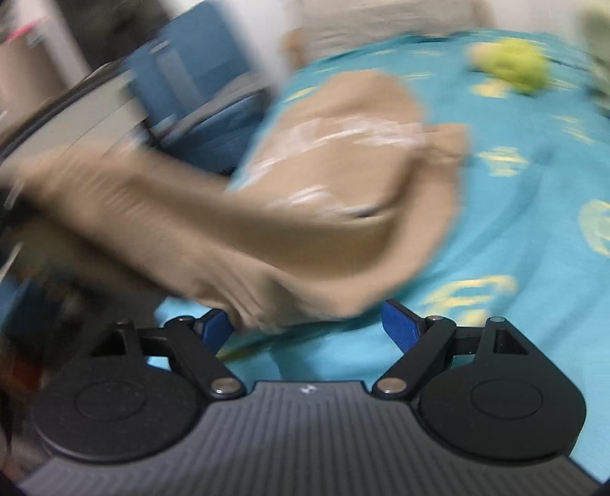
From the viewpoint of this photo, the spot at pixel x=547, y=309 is 137 mm away.
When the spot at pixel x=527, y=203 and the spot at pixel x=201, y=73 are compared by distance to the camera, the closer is the spot at pixel x=527, y=203.
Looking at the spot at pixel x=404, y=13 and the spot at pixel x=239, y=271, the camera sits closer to the spot at pixel x=239, y=271.
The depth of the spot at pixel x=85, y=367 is 49 mm.
